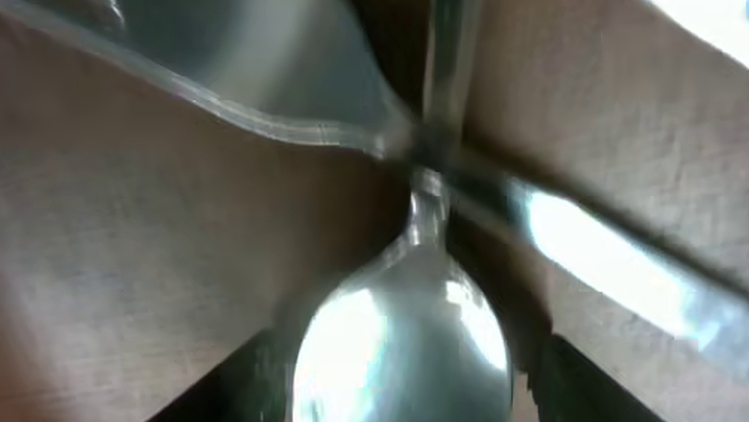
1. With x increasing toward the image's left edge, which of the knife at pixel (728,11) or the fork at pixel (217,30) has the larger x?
the fork
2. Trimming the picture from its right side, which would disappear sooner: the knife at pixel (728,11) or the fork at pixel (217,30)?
the knife
